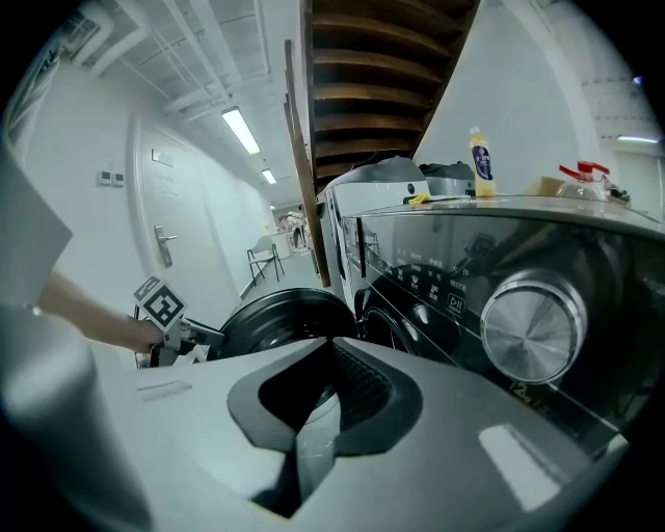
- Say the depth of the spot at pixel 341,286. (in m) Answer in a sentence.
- Along the camera's viewing axis, the spot at pixel 341,286 is 1.05 m out.
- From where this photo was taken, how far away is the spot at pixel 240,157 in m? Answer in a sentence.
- From where the picture was taken, the spot at pixel 240,157 is about 2.58 m away.
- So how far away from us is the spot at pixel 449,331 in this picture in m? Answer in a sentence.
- From the viewpoint of this photo, the spot at pixel 449,331 is 0.12 m away.
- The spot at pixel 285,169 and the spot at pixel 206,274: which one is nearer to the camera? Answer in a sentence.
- The nearer to the camera, of the spot at pixel 285,169 and the spot at pixel 206,274, is the spot at pixel 206,274.
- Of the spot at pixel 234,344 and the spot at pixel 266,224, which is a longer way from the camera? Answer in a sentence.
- Of the spot at pixel 234,344 and the spot at pixel 266,224, the more remote from the camera is the spot at pixel 266,224.
